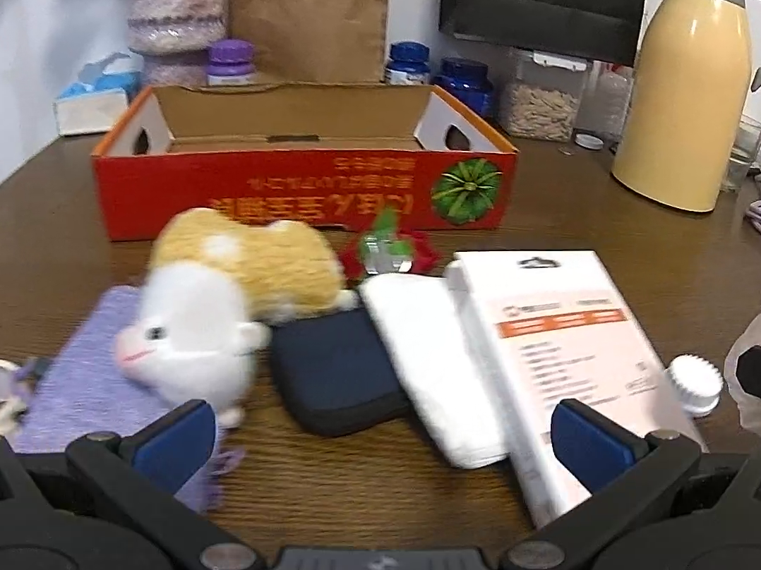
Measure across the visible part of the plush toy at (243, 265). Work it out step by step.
Real size ≈ 10.3 cm
Edges: (152, 253), (343, 280)
Size in the image = √((343 - 152)² + (280 - 253)²) = 193 px
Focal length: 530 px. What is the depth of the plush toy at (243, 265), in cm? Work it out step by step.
Distance from the camera = focal length × real size / size in the image = 530 × 10.3 / 193 = 28.3 cm
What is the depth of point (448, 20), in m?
0.618
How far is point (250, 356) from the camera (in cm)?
21.8
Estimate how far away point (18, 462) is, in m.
0.071
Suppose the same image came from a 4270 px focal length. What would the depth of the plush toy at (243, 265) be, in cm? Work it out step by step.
Distance from the camera = focal length × real size / size in the image = 4270 × 10.3 / 193 = 227.9 cm
